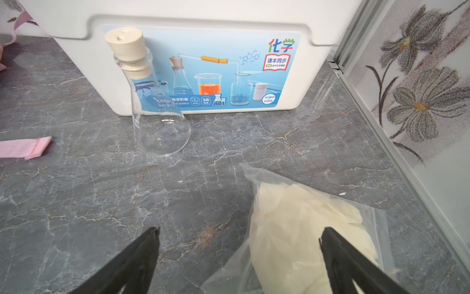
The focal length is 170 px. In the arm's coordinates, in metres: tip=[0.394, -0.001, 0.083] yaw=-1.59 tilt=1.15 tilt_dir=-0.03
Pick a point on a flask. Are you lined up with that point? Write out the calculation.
Flask: at (158, 106)
Where the gripper would land if lowered vertically: (234, 258)
Error right in the image ≈ -0.090 m
Error up in the image ≈ 0.129 m
Image right, in the arm's axes = (cos(yaw), sin(yaw)) = (cos(-1.59), sin(-1.59)) = (-0.019, -1.000)
Image up, in the arm's axes = (-sin(yaw), cos(yaw)) = (1.000, -0.019)
Move = error right × image right + error up × image up = -0.090 × (-0.019, -1.000) + 0.129 × (1.000, -0.019) = (0.131, 0.088) m
Goal = tip + move = (0.394, -0.001) + (0.131, 0.088) = (0.525, 0.087) m
Distance to move = √(0.131² + 0.088²) = 0.158 m
Lined up (within 0.02 m)? 0.158 ≥ 0.02, so no
